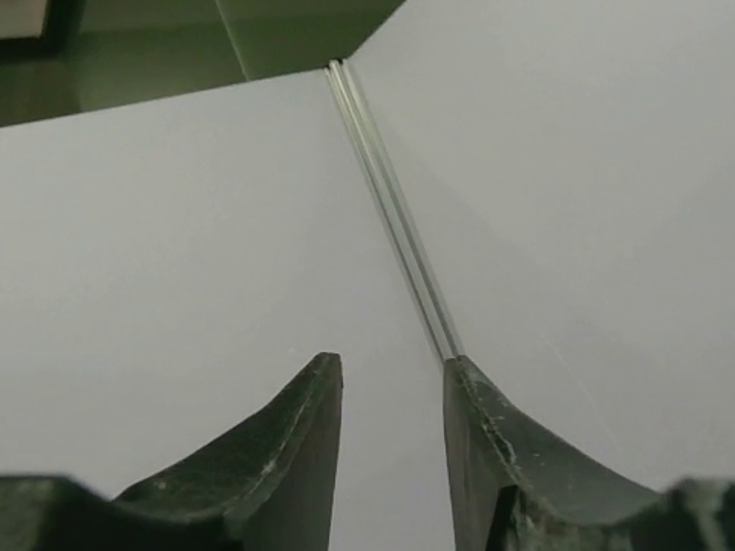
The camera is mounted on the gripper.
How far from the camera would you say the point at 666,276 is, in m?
It's roughly 0.626 m from the lens.
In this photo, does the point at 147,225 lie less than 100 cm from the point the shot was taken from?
Yes
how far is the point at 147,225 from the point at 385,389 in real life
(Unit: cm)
Approximately 36.0 cm.
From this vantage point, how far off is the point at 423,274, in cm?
90.6 cm.
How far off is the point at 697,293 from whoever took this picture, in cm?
60.6 cm from the camera.
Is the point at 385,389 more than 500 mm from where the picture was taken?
Yes
